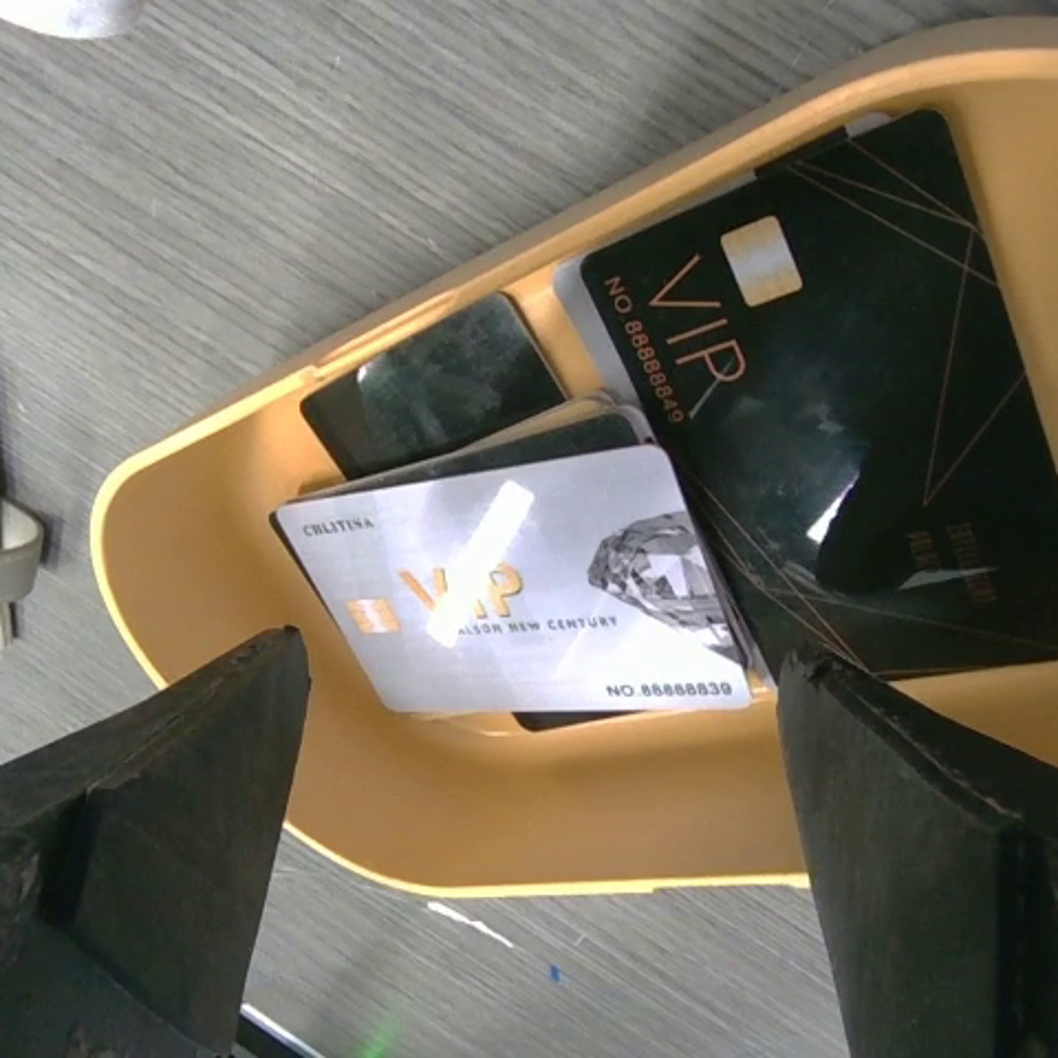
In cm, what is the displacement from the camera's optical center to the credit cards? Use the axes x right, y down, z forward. (1.3, -1.0, 15.1)
